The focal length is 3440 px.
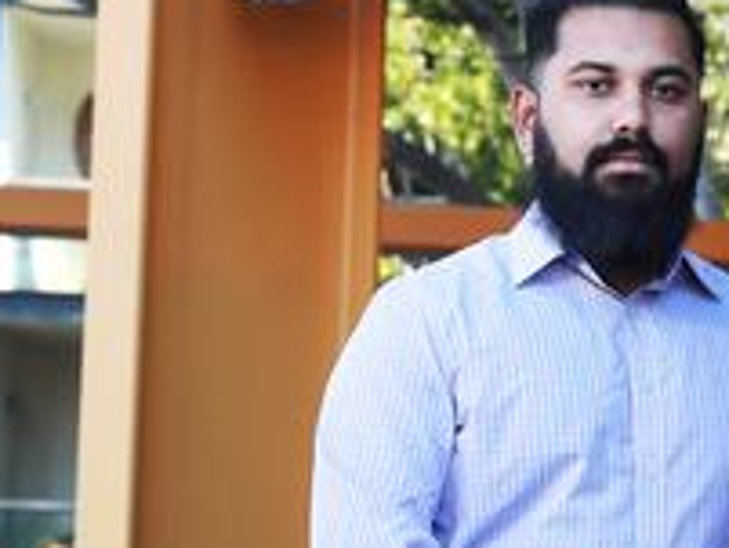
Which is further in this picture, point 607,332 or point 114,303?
point 114,303

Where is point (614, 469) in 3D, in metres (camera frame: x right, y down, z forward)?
(0.31, 0.24, 4.23)

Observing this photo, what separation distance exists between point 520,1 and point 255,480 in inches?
355

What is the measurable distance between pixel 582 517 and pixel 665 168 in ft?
1.44

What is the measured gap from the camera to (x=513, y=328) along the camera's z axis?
4.29 metres

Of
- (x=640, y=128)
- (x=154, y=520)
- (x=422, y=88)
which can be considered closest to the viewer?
(x=640, y=128)

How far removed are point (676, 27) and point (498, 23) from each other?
10.8 metres

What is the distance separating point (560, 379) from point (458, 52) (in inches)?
436

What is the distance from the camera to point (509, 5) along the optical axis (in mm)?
15367

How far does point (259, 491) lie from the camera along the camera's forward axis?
6.42 meters

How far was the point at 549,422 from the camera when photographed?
13.9 ft

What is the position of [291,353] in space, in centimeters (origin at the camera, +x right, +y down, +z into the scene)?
(-14, 15, 652)

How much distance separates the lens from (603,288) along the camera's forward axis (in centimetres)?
432

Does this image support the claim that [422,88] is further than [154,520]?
Yes

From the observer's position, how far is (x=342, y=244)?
6.57 m

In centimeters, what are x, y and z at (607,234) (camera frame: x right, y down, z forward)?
(30, -5, 420)

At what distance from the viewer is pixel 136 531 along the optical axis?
6233mm

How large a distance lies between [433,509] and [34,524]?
2015cm

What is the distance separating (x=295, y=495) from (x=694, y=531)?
2.32 meters

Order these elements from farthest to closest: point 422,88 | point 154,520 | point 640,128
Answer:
1. point 422,88
2. point 154,520
3. point 640,128

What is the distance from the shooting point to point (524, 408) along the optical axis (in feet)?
13.9

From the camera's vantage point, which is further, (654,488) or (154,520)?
(154,520)

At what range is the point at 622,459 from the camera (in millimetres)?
4234
